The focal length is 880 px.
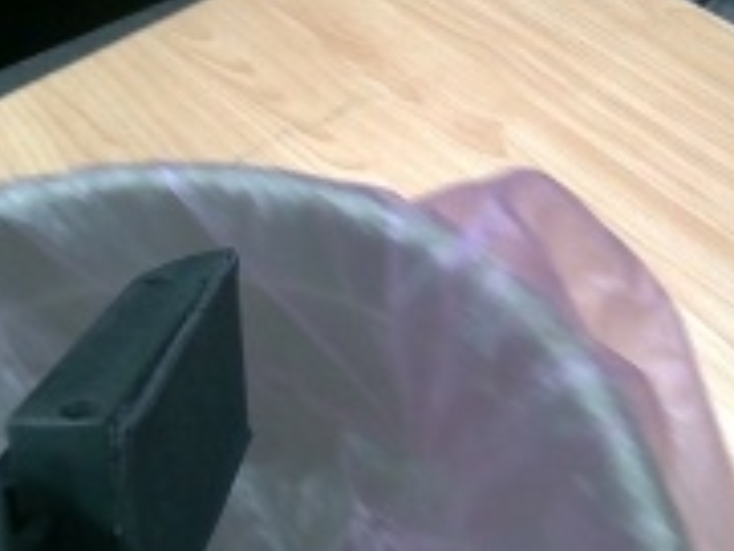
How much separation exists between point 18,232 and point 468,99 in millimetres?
342

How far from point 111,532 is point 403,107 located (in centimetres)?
45.7

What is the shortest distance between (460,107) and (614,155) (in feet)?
0.309

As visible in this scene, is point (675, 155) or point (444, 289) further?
point (675, 155)

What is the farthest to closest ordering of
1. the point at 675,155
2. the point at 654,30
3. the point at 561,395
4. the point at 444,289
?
the point at 654,30, the point at 675,155, the point at 444,289, the point at 561,395

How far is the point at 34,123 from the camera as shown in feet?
1.768

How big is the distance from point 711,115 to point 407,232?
35.3 cm

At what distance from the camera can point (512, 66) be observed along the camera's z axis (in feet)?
1.716

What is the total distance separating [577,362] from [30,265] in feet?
0.432

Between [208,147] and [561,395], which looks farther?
[208,147]

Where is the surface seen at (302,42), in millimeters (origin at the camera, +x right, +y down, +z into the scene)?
(-40, -148, 560)

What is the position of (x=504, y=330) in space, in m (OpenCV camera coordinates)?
(0.028, 0.011, 0.178)

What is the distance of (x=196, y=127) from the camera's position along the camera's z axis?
1.707ft

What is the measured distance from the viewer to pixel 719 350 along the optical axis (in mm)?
386

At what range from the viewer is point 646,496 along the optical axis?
14.8cm

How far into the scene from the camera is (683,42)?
520mm

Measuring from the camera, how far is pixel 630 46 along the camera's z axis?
0.524m

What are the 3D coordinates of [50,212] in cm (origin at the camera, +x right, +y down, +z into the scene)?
(-7.3, -1.5, 21.2)

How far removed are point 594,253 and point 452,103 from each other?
0.198 meters

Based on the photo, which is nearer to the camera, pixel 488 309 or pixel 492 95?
pixel 488 309

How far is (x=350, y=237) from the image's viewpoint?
19.5 cm

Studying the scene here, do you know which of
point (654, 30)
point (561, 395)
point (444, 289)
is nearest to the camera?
point (561, 395)

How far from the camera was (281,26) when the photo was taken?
22.62 inches
